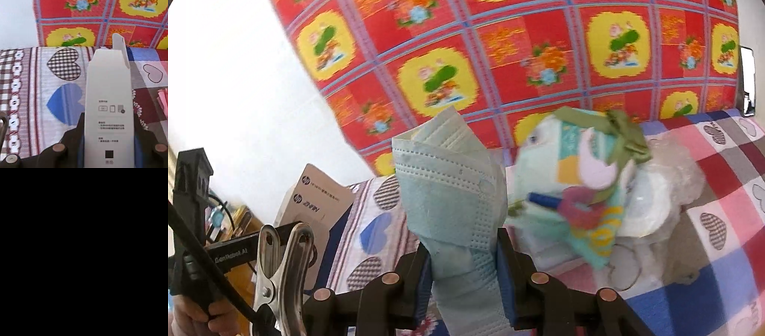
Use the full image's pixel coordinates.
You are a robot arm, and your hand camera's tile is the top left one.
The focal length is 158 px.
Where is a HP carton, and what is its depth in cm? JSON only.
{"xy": [109, 132], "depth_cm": 9.3}
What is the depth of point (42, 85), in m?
0.289
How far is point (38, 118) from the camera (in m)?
0.249
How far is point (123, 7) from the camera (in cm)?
30.6
